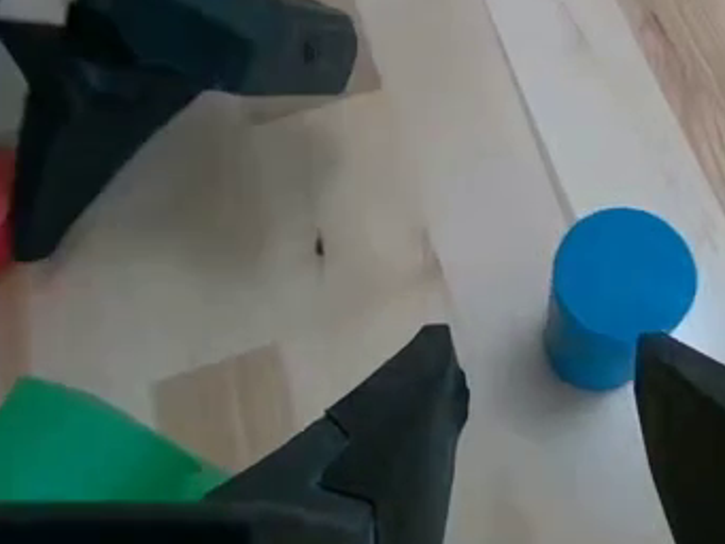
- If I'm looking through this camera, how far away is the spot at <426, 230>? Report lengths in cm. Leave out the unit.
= 21.2
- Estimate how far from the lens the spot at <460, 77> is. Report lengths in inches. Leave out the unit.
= 9.0
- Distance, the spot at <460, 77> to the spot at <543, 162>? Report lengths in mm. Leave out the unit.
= 42
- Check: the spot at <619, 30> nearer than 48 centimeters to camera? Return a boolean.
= True
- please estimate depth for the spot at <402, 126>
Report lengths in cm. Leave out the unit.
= 22.5
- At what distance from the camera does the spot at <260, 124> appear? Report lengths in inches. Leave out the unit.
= 9.3
